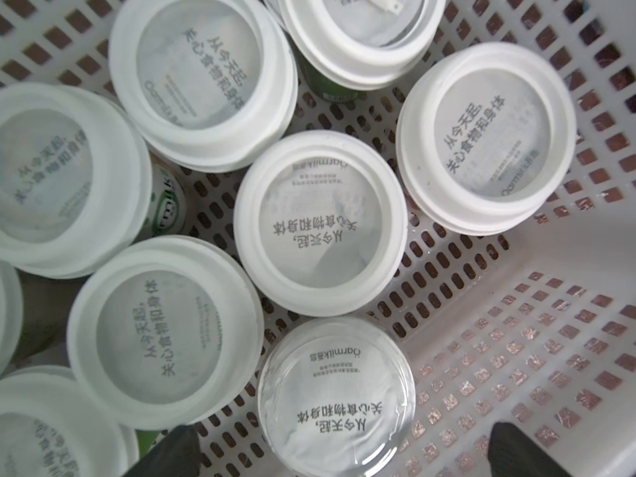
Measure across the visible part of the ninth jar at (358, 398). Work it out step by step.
Physical size ≈ 7.2 cm
Edge pixels: (257, 404), (415, 396)
Size in pixels = √((415 − 257)² + (404 − 396)²) = 158 px
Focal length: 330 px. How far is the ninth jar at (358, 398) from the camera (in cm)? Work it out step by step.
Depth = focal length × physical size ÷ size in pixels = 330 × 7.2 ÷ 158 = 15.0 cm
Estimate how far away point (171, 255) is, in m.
0.13
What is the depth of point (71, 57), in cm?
13.8
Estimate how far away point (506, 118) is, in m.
0.14
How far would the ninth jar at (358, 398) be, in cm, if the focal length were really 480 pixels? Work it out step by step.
Depth = focal length × physical size ÷ size in pixels = 480 × 7.2 ÷ 158 = 21.9 cm
